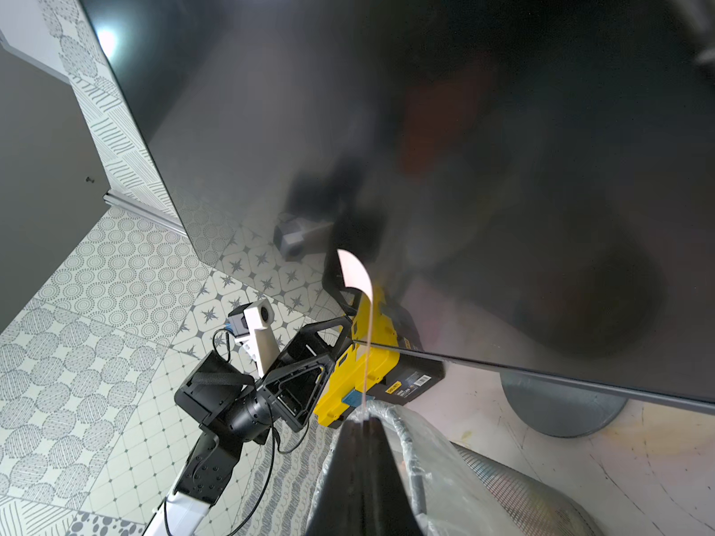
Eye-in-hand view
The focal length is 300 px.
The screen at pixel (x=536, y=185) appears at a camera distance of 9.1 centimeters.
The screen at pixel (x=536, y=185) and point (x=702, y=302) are 7.6 centimeters apart.
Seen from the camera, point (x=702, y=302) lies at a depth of 10.4 centimeters.
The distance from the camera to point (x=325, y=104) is 9.6 centimeters.
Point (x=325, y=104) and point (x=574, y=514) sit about 46.0 centimeters from each other.
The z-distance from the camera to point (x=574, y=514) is 33.5 centimeters.
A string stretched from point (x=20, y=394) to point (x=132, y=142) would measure 60.5 centimeters.
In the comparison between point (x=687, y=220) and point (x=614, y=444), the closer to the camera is point (x=687, y=220).
